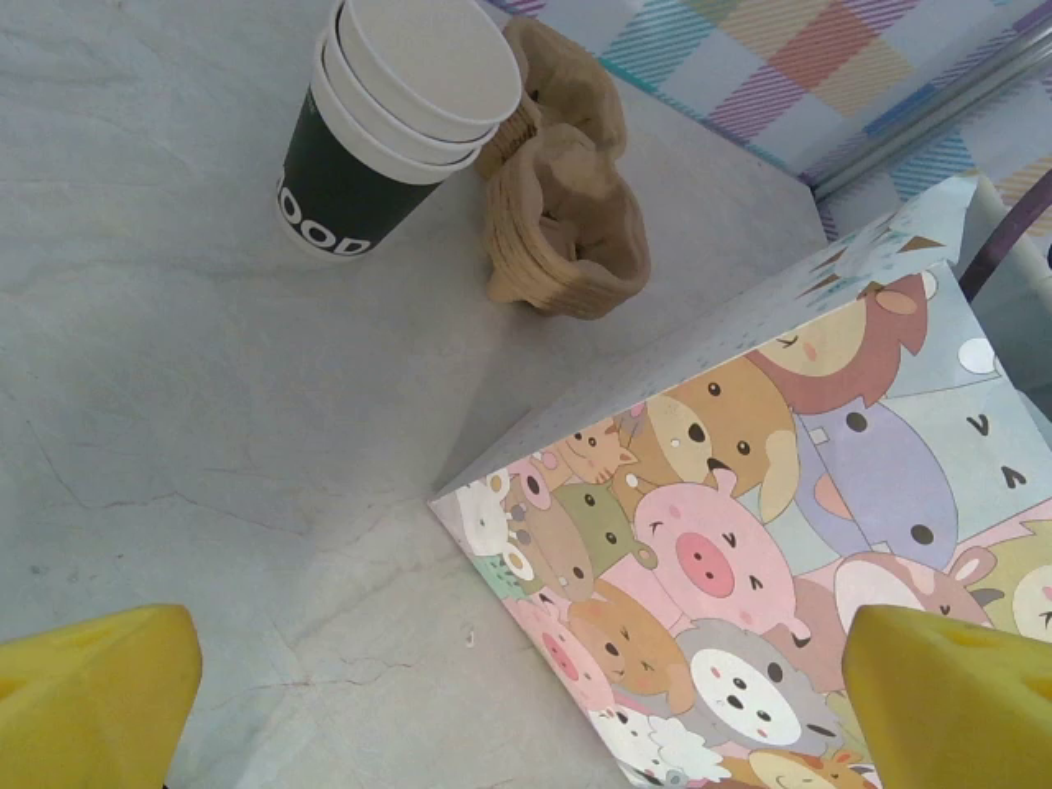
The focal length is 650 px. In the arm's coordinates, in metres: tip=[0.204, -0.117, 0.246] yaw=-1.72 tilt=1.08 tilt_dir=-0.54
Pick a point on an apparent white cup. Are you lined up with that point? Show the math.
Apparent white cup: pixel (433, 58)
Spot straight below the gripper: (183, 710)
Error right in the picture ≈ 0.013 m
Error up in the picture ≈ 0.248 m
Picture right, in the arm's axes = (cos(yaw), sin(yaw)) = (cos(-1.72), sin(-1.72)) = (-0.149, -0.989)
Picture up, in the arm's axes = (-sin(yaw), cos(yaw)) = (0.989, -0.149)
Move = error right × picture right + error up × picture up = 0.013 × (-0.149, -0.989) + 0.248 × (0.989, -0.149) = (0.243, -0.050) m
New position = tip + move = (0.204, -0.117) + (0.243, -0.050) = (0.447, -0.167) m
Distance to move = √(0.243² + (-0.050)²) = 0.248 m
Lined up (within 0.02 m)? 0.248 ≥ 0.02, so no
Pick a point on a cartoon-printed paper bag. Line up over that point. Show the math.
Cartoon-printed paper bag: pixel (827, 451)
Spot straight below the gripper: (183, 710)
Error right in the picture ≈ 0.115 m
Error up in the picture ≈ 0.062 m
Picture right, in the arm's axes = (cos(yaw), sin(yaw)) = (cos(-1.72), sin(-1.72)) = (-0.149, -0.989)
Picture up, in the arm's axes = (-sin(yaw), cos(yaw)) = (0.989, -0.149)
Move = error right × picture right + error up × picture up = 0.115 × (-0.149, -0.989) + 0.062 × (0.989, -0.149) = (0.044, -0.123) m
New position = tip + move = (0.204, -0.117) + (0.044, -0.123) = (0.248, -0.240) m
Distance to move = √(0.044² + (-0.123)²) = 0.131 m
Lined up before moving (within 0.02 m)? 0.131 ≥ 0.02, so no
